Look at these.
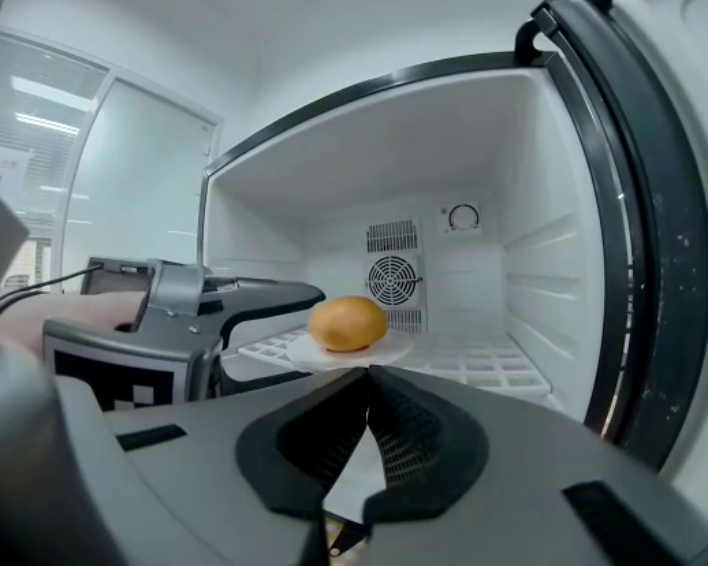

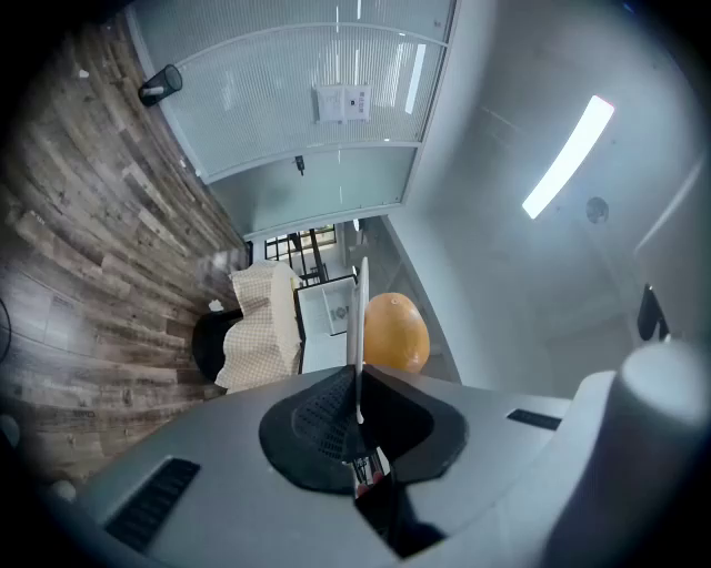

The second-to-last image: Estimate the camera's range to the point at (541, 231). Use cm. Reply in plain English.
The point at (541, 231) has a depth from the camera of 12.8 centimeters.
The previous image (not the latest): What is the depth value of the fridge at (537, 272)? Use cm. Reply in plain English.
The fridge at (537, 272) sits 14.5 centimeters from the camera.
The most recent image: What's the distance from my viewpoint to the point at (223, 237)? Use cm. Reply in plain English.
The scene depth at the point at (223, 237) is 153.1 centimeters.
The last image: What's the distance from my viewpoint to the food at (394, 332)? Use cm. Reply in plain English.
The camera is separated from the food at (394, 332) by 12.2 centimeters.
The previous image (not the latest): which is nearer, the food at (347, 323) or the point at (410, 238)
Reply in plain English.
Depth-wise, of the food at (347, 323) and the point at (410, 238), the nearer is the food at (347, 323).
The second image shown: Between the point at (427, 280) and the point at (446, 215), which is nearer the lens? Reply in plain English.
Between the point at (446, 215) and the point at (427, 280), the one more in the foreground is the point at (427, 280).
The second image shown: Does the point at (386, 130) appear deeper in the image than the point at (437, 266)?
no
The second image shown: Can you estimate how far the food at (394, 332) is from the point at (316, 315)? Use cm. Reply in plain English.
The point at (316, 315) and the food at (394, 332) sit about 123.9 centimeters from each other.
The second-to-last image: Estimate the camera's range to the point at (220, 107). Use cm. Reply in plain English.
Relative to the camera, the point at (220, 107) sits at a depth of 119.0 centimeters.
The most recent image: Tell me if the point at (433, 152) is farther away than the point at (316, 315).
yes
